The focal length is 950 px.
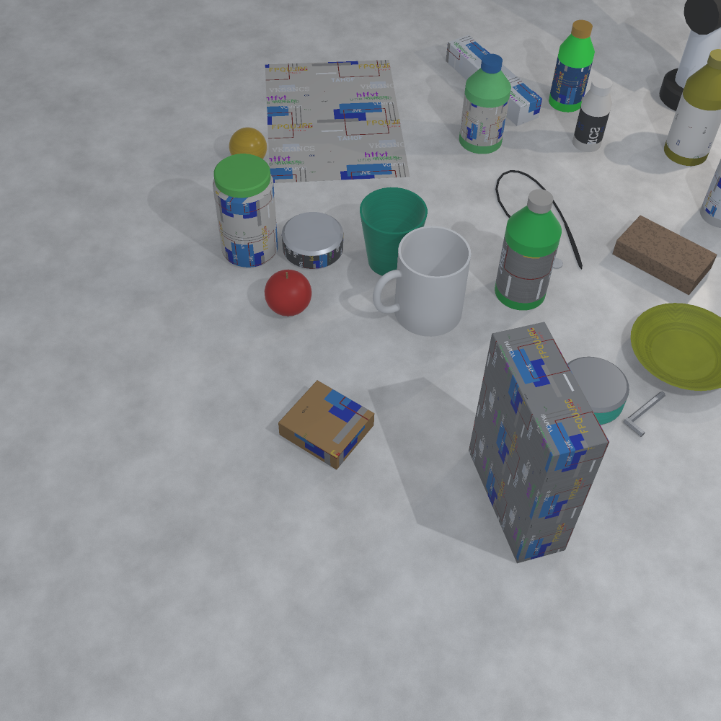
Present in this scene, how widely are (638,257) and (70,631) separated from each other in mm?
867

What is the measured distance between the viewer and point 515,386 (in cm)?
92.5

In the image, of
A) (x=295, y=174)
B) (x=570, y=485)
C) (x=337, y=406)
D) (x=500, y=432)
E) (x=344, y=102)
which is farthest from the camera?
(x=344, y=102)

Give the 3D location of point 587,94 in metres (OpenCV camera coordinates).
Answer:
(0.339, -0.397, 1.414)

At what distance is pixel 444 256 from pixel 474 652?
1.669 feet

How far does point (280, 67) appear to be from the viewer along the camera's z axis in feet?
5.226

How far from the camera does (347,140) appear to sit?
4.851 ft

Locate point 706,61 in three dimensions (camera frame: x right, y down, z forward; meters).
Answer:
(0.537, -0.464, 1.475)

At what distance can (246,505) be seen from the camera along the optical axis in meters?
1.082

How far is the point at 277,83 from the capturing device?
156.6 cm

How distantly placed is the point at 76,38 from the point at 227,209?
63.1 centimetres

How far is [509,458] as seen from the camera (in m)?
0.989

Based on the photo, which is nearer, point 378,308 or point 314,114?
point 378,308

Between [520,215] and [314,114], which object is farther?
[314,114]

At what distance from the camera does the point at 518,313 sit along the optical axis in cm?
126.7

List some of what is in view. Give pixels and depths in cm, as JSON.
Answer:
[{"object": "hex key", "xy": [641, 412], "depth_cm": 116.2}, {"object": "bottle", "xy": [572, 68], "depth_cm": 146.9}]

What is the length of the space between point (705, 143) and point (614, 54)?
0.300m

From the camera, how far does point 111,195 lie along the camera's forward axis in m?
1.394
